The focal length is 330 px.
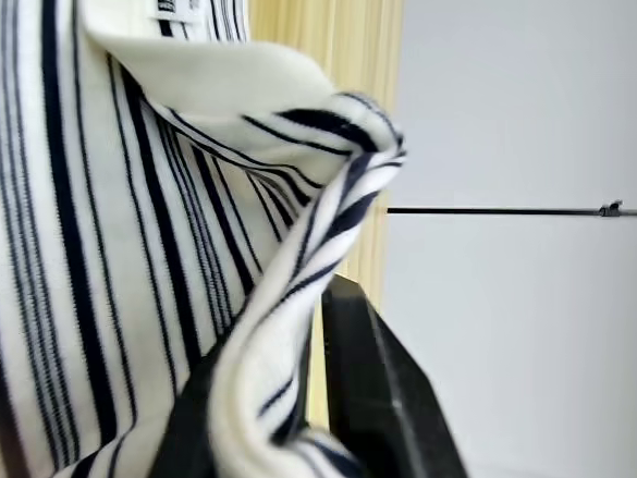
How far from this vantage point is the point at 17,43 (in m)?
0.08

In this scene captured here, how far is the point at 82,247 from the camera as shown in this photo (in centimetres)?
9.4

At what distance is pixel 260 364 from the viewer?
0.206ft

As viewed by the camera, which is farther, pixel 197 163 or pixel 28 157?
pixel 197 163

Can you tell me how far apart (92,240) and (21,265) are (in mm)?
17

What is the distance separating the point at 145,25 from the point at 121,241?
0.229ft

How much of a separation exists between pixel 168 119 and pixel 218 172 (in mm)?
23

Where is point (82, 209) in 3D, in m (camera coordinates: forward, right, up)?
(0.094, -0.067, 0.008)

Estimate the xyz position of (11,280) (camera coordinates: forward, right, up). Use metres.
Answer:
(0.082, -0.078, -0.011)

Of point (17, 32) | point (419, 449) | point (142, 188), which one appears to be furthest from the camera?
point (142, 188)

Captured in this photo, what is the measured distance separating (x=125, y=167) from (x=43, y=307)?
46mm

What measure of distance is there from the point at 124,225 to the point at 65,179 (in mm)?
19

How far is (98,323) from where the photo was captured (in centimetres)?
9.8

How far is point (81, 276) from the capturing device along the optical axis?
9.4cm

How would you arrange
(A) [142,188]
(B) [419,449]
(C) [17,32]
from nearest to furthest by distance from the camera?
1. (B) [419,449]
2. (C) [17,32]
3. (A) [142,188]

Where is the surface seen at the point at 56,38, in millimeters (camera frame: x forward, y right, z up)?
(86, -67, 51)

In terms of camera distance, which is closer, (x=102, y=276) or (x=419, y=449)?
(x=419, y=449)

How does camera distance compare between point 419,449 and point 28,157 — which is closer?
point 419,449

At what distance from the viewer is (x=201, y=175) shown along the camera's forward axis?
11.7 cm

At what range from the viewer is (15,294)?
0.08 meters

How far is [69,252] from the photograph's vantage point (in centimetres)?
9.2

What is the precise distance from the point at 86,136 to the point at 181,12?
0.212 feet

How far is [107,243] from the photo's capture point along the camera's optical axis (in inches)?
3.91
